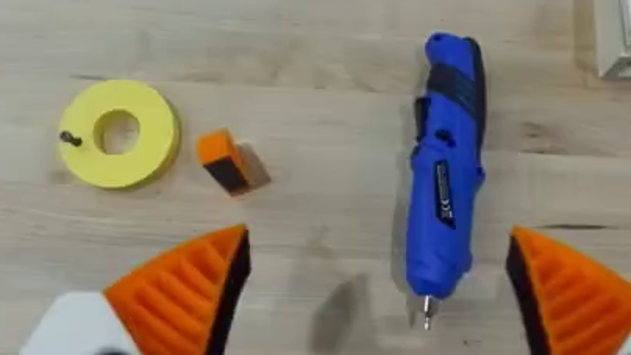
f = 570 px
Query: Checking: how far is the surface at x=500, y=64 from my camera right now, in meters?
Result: About 0.465 m
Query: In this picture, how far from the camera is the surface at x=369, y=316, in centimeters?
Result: About 42.1 cm
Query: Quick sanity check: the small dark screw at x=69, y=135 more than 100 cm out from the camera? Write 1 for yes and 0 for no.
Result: 0
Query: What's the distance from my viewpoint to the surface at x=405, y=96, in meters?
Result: About 0.465 m
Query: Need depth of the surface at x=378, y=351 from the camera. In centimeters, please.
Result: About 41.4 cm
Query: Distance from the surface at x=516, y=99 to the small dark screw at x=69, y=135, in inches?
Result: About 13.8 in
